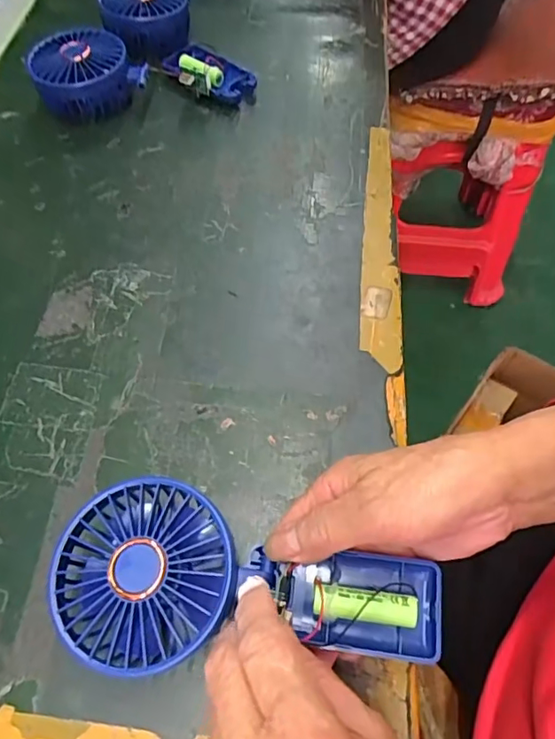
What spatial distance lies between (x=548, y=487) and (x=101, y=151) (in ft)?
1.42

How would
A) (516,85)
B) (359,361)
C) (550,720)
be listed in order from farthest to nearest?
(516,85), (359,361), (550,720)

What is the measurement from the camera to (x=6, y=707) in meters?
0.26

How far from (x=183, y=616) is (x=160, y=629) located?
0.01 m

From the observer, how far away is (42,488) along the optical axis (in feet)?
1.02

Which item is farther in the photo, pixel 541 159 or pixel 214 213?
pixel 541 159

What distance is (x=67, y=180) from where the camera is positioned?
44.3 centimetres

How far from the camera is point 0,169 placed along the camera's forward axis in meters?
0.45

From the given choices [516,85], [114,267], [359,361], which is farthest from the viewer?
[516,85]

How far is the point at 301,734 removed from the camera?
169 millimetres

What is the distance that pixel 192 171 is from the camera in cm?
43.7

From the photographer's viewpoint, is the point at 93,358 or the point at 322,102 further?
the point at 322,102

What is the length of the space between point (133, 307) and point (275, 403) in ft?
0.42

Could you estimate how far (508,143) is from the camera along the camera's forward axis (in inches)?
35.67

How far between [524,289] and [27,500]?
4.074 feet

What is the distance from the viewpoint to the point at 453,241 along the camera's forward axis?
3.574ft

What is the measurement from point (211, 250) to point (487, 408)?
0.55 meters

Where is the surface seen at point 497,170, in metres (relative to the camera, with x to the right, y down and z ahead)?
(0.395, -0.357, 0.941)

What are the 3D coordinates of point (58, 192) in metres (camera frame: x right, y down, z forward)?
(-0.183, -0.147, 0.437)

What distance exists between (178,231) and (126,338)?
4.01 inches

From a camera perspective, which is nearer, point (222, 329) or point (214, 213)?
point (222, 329)

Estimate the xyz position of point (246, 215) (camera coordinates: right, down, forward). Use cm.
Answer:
(-2.5, -12.2, 41.8)

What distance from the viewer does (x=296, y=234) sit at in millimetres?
411
